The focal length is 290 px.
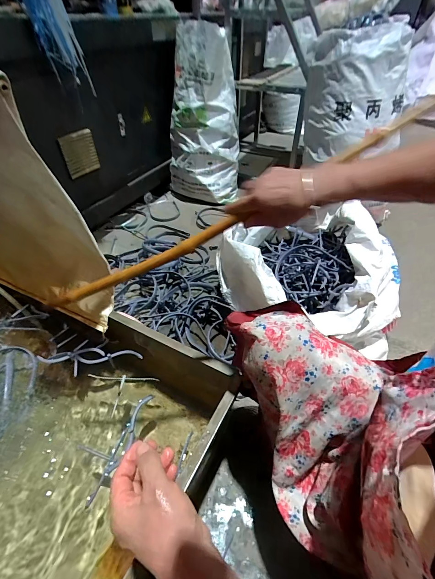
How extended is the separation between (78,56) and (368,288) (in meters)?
1.161

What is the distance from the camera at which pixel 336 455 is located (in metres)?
0.438

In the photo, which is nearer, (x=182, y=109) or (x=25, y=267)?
(x=25, y=267)

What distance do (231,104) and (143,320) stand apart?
3.968 ft

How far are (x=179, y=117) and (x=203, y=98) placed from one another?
170 mm

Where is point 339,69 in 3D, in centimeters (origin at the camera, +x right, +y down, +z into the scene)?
(46.9, -84.3, 109.6)

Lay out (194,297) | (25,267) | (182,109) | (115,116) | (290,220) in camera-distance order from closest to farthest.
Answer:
1. (290,220)
2. (25,267)
3. (194,297)
4. (115,116)
5. (182,109)

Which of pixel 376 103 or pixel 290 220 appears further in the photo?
pixel 376 103

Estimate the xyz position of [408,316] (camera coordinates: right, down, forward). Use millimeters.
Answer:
(736, 103, 1103)

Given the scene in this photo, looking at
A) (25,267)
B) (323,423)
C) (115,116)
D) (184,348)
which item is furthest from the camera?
(115,116)

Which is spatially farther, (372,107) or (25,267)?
(372,107)

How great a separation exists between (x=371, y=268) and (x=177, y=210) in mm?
1208

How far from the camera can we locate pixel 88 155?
3.917 feet

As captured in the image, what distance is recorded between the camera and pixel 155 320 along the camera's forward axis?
3.351 feet

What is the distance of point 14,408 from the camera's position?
2.131ft

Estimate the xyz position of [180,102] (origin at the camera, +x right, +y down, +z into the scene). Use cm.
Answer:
(-18.9, -94.8, 145.1)

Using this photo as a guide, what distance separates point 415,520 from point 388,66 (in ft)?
4.719

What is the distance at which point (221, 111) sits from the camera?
1.446m

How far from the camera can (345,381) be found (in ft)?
1.367

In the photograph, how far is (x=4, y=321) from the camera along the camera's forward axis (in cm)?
81.9

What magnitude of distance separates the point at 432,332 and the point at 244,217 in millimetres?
976

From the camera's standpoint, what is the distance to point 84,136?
115.1cm

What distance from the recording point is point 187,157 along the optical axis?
1.540m
